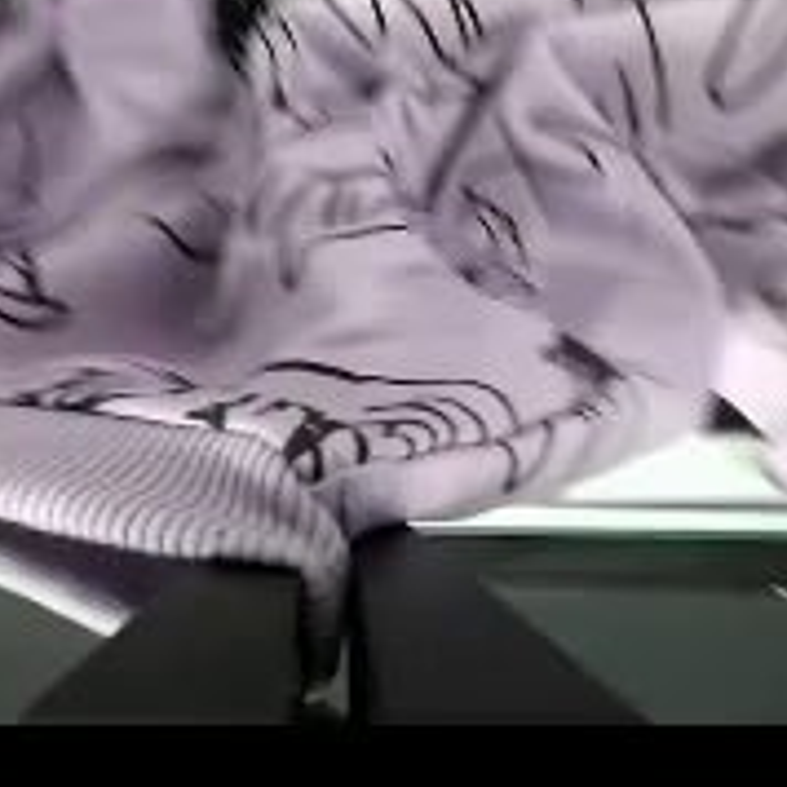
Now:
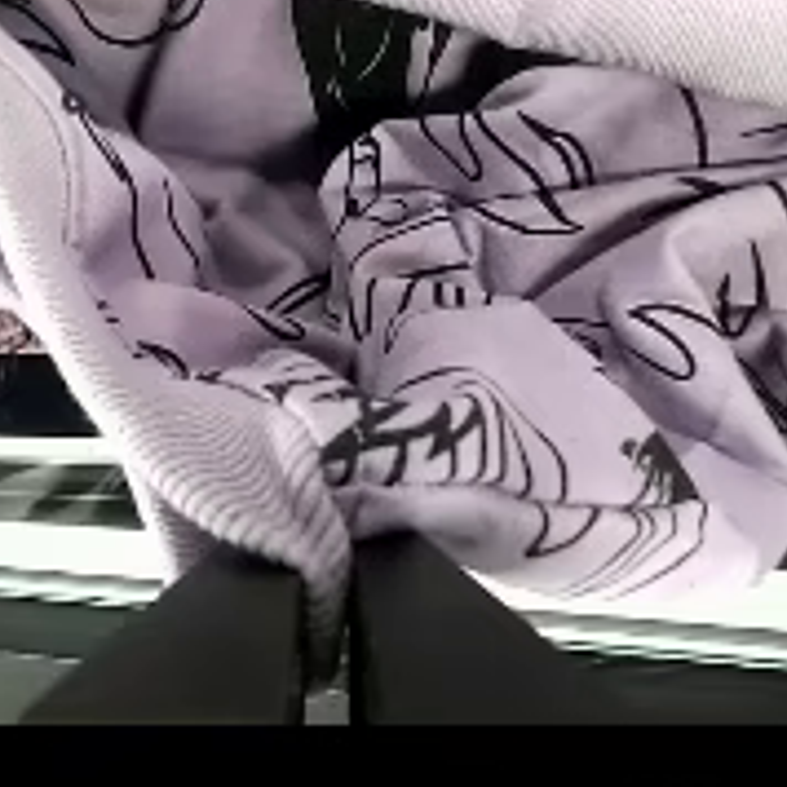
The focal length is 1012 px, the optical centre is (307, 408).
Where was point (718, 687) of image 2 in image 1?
[637, 558]
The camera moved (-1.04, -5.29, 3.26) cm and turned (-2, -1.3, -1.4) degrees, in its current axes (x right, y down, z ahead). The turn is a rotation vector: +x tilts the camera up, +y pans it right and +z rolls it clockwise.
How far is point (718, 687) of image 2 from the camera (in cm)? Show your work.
In image 1: (637, 558)
Lens distortion: small
Corrected for the turn = (637, 558) rotated by (2, 1.3, 1.4) degrees = (658, 531)
Disparity in y = 531 - 687 = -156 px
Pixels from centre = 531 - 408 = 123 px
Depth = (focal length * move down - pixels from centre * move ahead) / disparity = (1012 * (-5.29) - 123 * 3.26) / (-156) = (-5353.48 - 400.98) / (-156) = -5754.46 / (-156) = 36.9 cm
